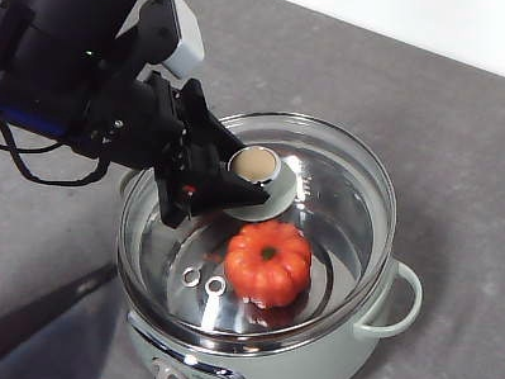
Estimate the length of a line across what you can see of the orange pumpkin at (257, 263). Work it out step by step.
True size ≈ 7.9 cm
Endpoints: (224, 263), (310, 263)
Size in pixels = 310 − 224 = 86 px
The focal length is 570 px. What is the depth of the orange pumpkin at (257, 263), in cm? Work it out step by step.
Depth = focal length × true size / size in pixels = 570 × 7.9 / 86 = 52.4 cm
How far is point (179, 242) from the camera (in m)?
0.577
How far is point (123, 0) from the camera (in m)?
0.332
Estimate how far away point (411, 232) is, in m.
0.655
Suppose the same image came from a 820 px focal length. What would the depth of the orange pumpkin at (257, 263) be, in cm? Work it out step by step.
Depth = focal length × true size / size in pixels = 820 × 7.9 / 86 = 75.3 cm
